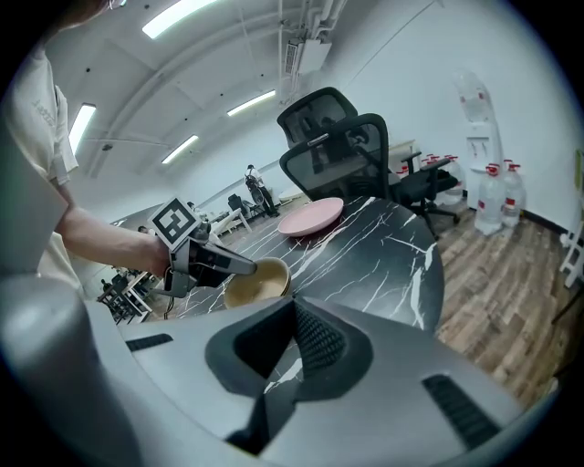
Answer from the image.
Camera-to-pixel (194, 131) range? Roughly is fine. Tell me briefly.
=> I'd estimate 286 cm.
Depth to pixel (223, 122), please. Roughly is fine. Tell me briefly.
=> 325 cm or so.
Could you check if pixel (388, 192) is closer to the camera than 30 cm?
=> no
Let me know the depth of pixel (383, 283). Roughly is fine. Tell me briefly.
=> Pixel (383, 283) sits about 18 cm away.
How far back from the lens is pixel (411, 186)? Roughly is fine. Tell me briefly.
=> Maybe 92 cm.
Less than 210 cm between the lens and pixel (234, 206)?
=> no
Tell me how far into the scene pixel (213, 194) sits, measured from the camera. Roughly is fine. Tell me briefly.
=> Roughly 434 cm from the viewpoint.
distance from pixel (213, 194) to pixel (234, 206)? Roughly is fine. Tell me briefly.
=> approx 89 cm
